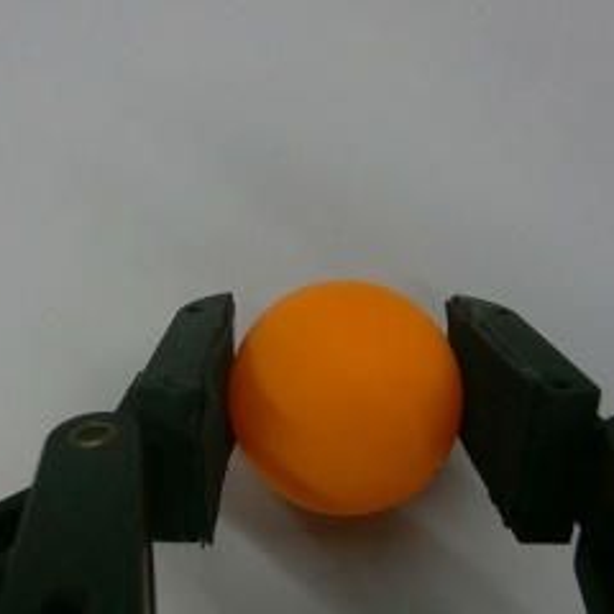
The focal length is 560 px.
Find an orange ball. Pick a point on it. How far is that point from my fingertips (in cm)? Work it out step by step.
Where the fingertips would meet: at (339, 338), depth ≈ 11.2 cm
Orange ball: at (346, 382), depth ≈ 7.5 cm
Forward = object depth - fingertip depth = 7.5 - 11.2 = -3.7 cm
Right of the fingertips ≈ -0.2 cm
Down from the fingertips ≈ 0.4 cm
Total distance = sqrt(forward^2 + right^2 + down^2) = sqrt((-3.7)^2 + (-0.2)^2 + 0.4^2) = 3.7 cm
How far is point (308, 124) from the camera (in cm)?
14.4
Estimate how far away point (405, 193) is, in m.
0.138
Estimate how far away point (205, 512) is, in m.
0.072
